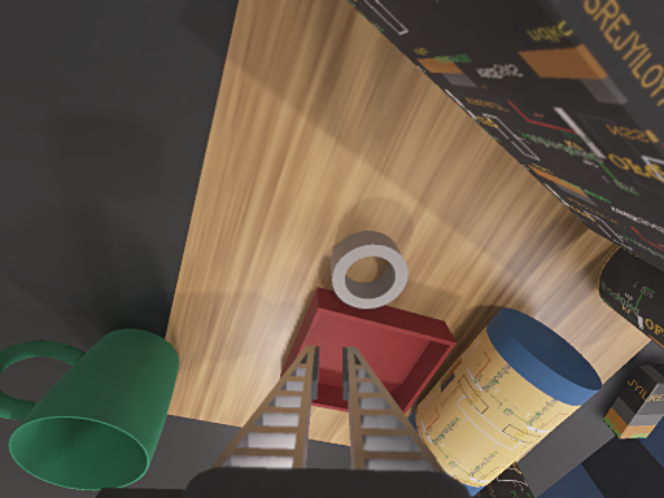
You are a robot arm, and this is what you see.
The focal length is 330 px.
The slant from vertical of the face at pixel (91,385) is 3 deg.
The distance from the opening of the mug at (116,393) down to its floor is 6.5 cm.
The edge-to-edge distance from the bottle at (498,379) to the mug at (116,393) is 18.0 cm.
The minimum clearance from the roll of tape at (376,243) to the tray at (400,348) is 0.5 cm.
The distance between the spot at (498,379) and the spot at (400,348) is 7.1 cm.
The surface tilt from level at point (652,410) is 0 deg.
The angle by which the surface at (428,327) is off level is 90 deg.
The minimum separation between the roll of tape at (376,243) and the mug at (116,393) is 12.9 cm.
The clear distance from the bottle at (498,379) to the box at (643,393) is 11.3 cm.
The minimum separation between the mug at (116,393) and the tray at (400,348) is 7.4 cm.
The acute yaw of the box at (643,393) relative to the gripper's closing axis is 90 deg.
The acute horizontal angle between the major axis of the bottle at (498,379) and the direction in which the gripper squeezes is 66 deg.
